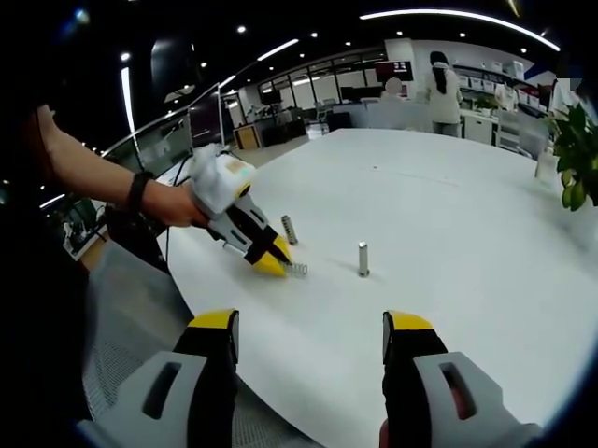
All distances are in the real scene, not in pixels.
spatial distance the spot at <328, 63> to the spot at <154, 237>:
625.1 cm
estimated depth of the spot at <259, 286>:
29.3 cm
closest to lens, the spot at <154, 237> or the spot at <448, 280>:
The spot at <448, 280>
the spot at <288, 79> depth value:
480.9 cm
